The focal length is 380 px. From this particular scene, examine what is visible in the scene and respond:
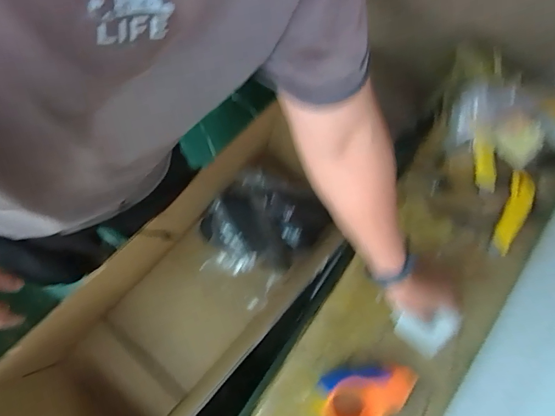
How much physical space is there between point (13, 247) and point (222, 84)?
18.63 inches

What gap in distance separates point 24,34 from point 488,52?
77.8 centimetres

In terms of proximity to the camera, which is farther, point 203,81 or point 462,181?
point 462,181

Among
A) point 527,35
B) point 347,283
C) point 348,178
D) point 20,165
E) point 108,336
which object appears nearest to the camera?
point 20,165

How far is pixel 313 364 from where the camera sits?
646 millimetres

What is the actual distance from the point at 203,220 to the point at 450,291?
58.0 cm

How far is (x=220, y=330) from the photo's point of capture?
90.4 cm

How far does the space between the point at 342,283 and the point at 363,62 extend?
0.431 meters

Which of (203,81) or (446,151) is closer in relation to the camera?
(203,81)

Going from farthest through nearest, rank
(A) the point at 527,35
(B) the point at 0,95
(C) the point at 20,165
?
(A) the point at 527,35 → (C) the point at 20,165 → (B) the point at 0,95

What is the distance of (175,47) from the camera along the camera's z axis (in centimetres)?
26.0

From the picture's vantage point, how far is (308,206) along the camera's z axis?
1072mm

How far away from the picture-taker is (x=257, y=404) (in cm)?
62.7

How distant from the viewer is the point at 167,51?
0.262m

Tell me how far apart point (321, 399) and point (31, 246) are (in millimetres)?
520

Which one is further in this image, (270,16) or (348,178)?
(348,178)

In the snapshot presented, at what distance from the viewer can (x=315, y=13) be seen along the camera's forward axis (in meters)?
0.275

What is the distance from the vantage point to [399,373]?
59.4 centimetres

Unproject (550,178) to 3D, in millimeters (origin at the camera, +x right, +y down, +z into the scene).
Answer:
(477, -52, 697)

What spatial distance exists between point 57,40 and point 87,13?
0.024 metres

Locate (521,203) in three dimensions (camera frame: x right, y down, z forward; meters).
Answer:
(0.424, -0.008, 0.690)

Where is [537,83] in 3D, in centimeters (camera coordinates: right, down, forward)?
(51.9, -24.9, 79.4)

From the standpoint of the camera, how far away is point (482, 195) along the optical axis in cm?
68.9
